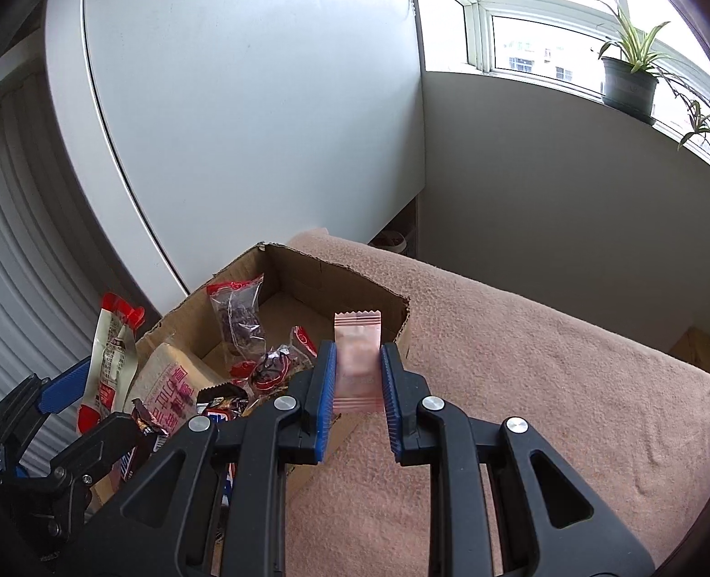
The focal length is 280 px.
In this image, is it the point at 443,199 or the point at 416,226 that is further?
the point at 416,226

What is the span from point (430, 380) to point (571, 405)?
126 millimetres

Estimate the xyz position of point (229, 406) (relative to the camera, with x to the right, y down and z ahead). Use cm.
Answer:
(-6.9, 6.6, 13.4)

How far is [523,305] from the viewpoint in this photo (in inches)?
9.42

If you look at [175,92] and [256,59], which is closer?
[175,92]

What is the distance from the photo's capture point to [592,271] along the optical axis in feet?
1.732

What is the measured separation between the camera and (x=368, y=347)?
0.125 metres

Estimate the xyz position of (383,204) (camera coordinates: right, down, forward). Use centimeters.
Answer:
(5.9, -17.2, 55.8)

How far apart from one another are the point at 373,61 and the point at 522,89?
322 mm

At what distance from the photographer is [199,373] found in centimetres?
16.7

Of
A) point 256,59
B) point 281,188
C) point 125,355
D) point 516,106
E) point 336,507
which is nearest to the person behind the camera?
point 125,355

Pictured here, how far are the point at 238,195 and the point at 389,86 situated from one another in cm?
36.9

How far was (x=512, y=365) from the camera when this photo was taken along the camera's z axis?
19.9 cm

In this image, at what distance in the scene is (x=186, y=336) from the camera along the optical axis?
0.721 feet

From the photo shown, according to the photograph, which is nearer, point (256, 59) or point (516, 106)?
point (256, 59)

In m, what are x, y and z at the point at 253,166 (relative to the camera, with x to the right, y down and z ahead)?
(-0.116, -0.139, 0.284)

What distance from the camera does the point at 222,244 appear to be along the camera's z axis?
289 millimetres

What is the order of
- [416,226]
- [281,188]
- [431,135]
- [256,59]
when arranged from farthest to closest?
[416,226], [431,135], [281,188], [256,59]

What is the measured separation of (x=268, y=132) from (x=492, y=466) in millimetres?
349

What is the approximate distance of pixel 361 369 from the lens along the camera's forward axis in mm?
119

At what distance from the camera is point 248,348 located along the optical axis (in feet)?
0.685

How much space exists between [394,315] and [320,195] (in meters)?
0.267

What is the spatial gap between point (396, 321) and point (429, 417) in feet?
0.412
